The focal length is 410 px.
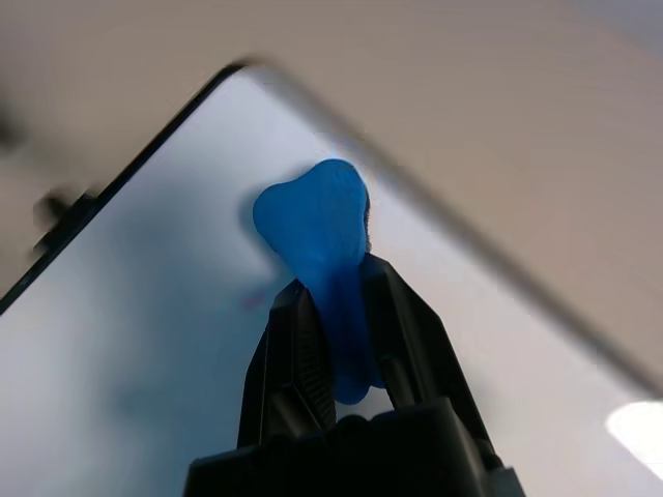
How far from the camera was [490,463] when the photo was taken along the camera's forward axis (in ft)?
0.22

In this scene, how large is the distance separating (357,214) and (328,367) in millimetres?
48

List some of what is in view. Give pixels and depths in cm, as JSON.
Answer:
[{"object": "eraser", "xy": [316, 233], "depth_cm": 13.2}]

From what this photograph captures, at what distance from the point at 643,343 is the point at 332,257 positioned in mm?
128

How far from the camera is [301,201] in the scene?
13.7 centimetres

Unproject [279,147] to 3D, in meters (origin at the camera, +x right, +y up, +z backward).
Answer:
(-0.019, 0.041, -0.165)

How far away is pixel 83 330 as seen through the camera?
0.525 ft

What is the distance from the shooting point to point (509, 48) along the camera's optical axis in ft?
0.56

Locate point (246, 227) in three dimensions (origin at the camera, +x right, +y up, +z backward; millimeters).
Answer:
(-32, 8, -161)

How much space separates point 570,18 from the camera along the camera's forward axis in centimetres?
17.0

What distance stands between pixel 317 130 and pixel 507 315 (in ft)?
0.34

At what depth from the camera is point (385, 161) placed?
0.17m

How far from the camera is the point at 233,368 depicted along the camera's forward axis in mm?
156

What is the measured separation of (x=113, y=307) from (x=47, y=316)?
0.03m

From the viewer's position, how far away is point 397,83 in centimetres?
16.9
